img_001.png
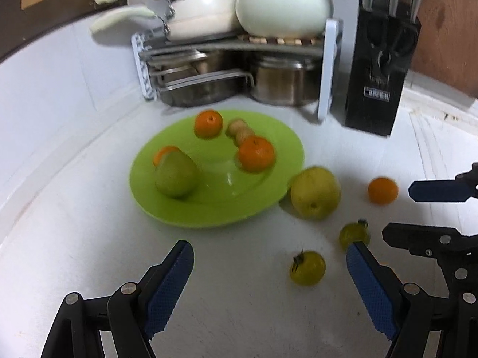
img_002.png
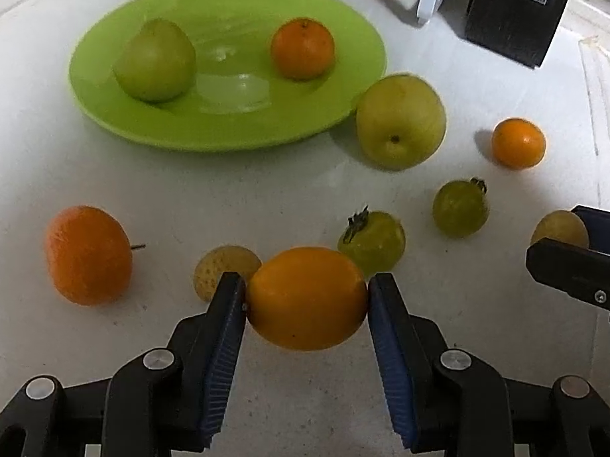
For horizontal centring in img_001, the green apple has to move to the left.
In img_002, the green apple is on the right.
